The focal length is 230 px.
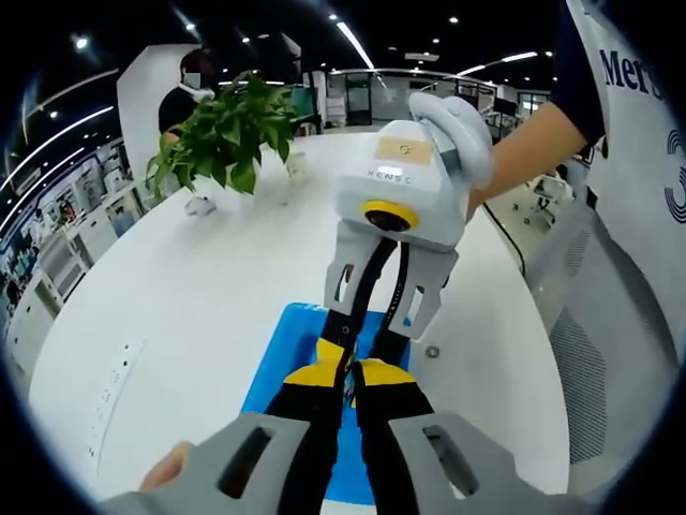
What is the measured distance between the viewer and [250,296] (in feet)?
0.993

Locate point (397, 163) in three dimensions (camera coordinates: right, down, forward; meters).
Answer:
(0.021, -0.039, 0.087)

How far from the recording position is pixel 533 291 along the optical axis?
0.928 feet

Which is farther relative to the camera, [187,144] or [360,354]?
[187,144]

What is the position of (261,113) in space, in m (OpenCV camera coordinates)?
(-0.183, -0.307, 0.382)

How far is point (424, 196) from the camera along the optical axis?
8.5 cm

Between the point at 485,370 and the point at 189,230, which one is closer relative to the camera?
the point at 485,370

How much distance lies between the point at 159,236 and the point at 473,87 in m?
6.716

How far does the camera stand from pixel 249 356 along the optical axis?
0.745 ft

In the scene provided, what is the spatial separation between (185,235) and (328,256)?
1.301 feet

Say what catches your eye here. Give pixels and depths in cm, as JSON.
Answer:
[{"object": "potted plant", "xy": [230, 128], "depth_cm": 33.3}]

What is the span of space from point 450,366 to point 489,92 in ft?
21.990

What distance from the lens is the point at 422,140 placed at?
88 mm

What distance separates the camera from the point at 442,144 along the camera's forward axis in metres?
0.090

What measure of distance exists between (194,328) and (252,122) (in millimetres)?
398

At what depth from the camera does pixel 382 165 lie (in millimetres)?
89

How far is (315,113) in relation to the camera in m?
1.458
